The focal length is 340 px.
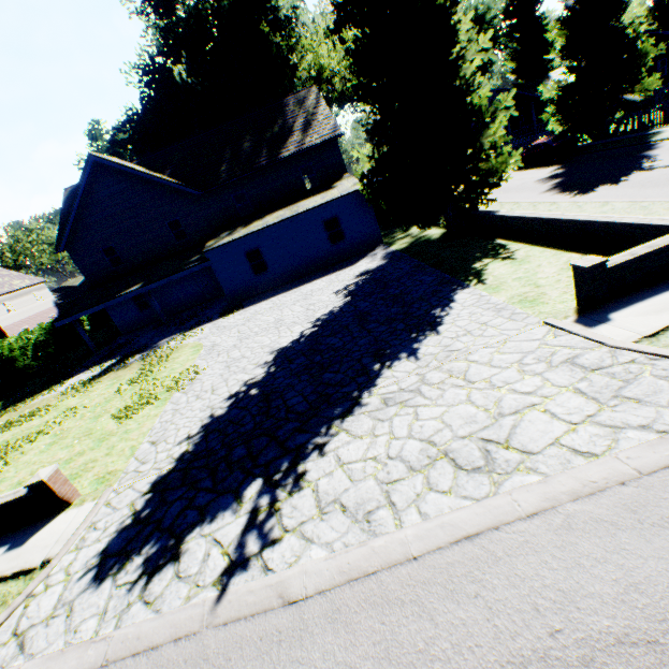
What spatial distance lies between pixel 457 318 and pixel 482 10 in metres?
57.4

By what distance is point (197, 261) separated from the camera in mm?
20619

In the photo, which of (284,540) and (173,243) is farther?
(173,243)

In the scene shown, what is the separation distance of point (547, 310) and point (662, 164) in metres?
13.0

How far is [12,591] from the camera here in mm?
5760

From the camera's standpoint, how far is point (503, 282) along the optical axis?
966cm

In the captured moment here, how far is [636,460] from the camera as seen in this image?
13.1 ft

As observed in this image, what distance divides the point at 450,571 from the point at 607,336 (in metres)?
4.85

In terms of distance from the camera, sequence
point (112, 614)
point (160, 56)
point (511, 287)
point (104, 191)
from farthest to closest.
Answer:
point (160, 56) > point (104, 191) > point (511, 287) > point (112, 614)

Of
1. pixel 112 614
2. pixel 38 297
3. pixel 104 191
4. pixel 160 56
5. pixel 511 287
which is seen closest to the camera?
pixel 112 614

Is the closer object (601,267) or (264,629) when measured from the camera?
(264,629)

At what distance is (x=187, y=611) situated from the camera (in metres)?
4.38

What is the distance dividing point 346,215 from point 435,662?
19.8 metres

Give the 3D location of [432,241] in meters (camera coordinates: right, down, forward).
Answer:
(4.86, -4.65, 16.99)

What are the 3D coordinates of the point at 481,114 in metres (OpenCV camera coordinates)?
(5.44, -8.14, 12.58)

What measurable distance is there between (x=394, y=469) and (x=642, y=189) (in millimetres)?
14588

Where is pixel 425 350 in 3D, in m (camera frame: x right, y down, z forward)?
(2.11, 0.37, 7.94)

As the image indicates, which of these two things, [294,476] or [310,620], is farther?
[294,476]

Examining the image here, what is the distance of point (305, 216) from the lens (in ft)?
65.4

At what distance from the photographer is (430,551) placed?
12.9 ft

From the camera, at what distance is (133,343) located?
70.9ft

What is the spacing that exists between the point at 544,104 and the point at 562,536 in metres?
55.7

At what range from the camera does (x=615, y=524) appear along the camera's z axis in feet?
11.5
